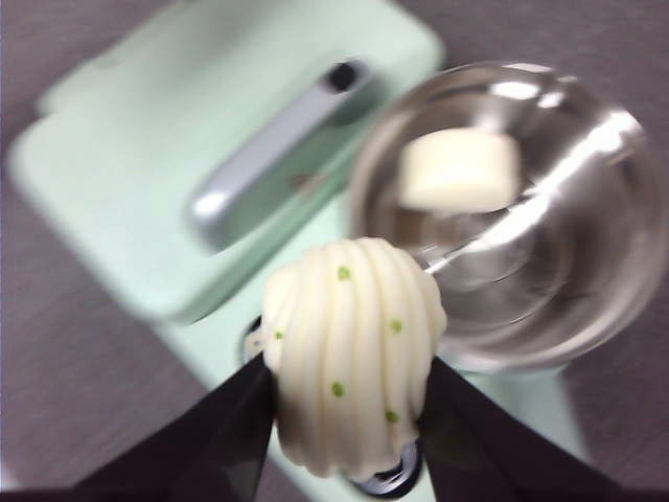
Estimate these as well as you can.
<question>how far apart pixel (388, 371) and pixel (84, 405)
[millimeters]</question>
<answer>316 millimeters.</answer>
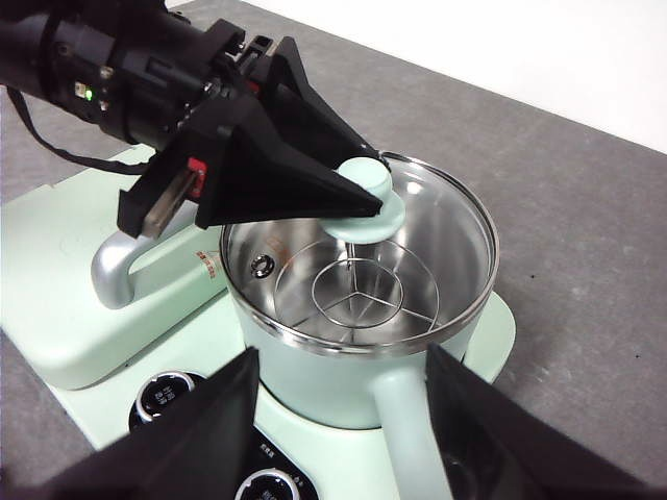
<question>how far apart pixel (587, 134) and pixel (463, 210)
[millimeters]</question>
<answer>422 millimeters.</answer>
